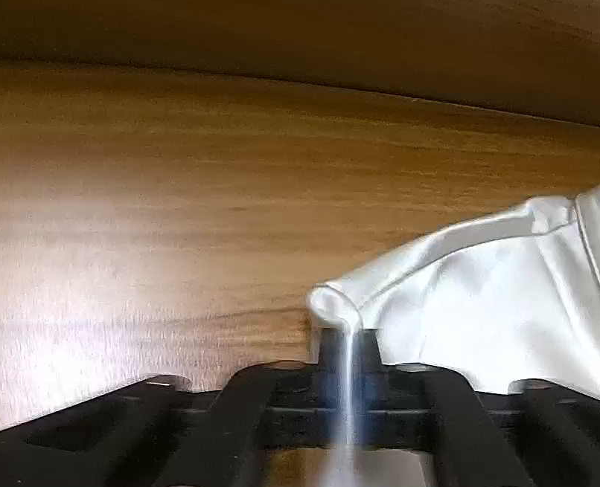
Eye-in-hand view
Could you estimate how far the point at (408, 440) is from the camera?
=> 9.5 centimetres
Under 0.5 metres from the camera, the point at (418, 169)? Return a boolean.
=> true
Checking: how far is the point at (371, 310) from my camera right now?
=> 16.7 centimetres
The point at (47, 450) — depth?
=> 7.1 centimetres
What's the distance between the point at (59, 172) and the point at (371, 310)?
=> 11.2 centimetres
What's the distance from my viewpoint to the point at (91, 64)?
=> 20.0 centimetres
